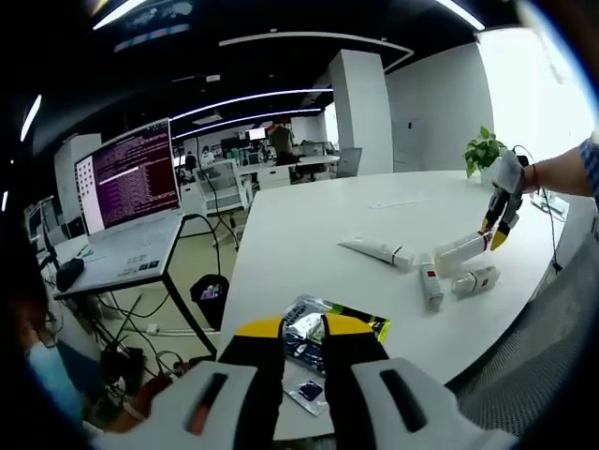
In the depth comparison of pixel (409, 78) and pixel (414, 278), the closer one is pixel (414, 278).
The z-distance from the camera to pixel (366, 366) is 0.06 meters.
The distance between the lens and pixel (271, 301) is 0.32 meters.
The camera sees pixel (196, 231) at a depth of 2.57 meters.
The real-world distance between pixel (409, 78) and pixel (271, 301) is approximately 4.35 meters.
